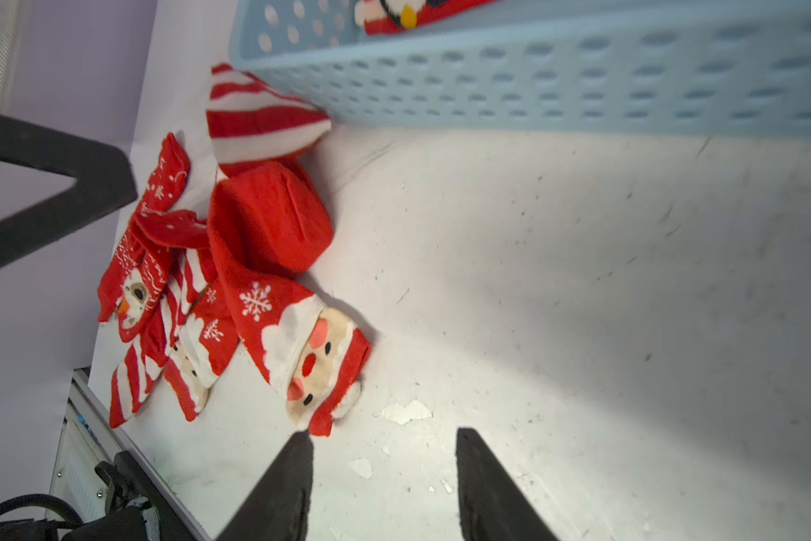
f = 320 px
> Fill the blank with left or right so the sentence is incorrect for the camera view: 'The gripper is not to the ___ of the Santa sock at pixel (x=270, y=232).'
right
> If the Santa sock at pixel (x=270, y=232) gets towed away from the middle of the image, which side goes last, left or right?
right
